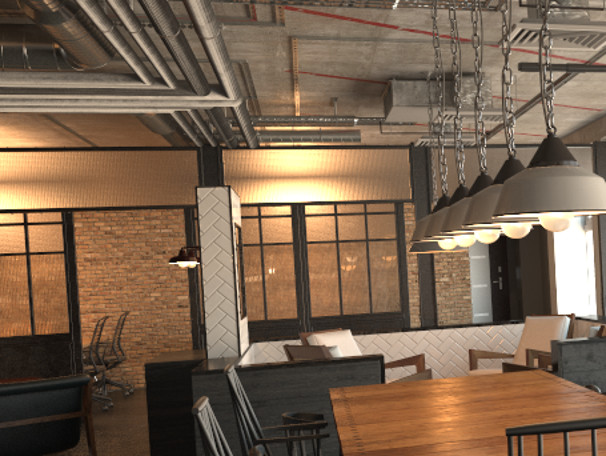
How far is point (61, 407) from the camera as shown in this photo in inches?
364

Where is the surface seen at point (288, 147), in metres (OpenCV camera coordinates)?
(-0.12, -0.81, 12.42)

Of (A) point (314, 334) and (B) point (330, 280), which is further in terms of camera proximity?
(B) point (330, 280)

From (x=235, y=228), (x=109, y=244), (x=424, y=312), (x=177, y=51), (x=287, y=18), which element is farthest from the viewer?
(x=109, y=244)

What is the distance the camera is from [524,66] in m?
7.80

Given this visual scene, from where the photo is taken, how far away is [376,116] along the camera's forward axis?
1305 centimetres

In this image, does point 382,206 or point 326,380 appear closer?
point 326,380

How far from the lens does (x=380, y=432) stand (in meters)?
4.58

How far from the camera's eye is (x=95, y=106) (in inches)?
374

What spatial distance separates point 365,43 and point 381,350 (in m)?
3.77

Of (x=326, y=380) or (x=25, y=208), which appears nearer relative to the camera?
(x=326, y=380)

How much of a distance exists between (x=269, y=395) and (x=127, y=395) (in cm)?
824

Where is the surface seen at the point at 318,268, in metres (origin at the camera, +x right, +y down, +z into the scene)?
(0.16, 0.45, 13.45)

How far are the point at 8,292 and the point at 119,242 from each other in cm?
379

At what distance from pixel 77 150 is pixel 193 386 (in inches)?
188

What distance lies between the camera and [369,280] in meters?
13.4

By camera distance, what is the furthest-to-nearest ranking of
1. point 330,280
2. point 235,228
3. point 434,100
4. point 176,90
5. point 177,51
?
point 330,280, point 434,100, point 235,228, point 176,90, point 177,51

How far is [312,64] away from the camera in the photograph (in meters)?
9.83

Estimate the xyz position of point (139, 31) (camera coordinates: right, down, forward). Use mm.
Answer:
(-769, -1016, 6748)

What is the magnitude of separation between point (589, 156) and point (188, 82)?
550 centimetres

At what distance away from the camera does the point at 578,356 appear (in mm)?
8175

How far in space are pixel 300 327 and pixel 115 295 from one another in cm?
438

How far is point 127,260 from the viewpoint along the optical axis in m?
17.2
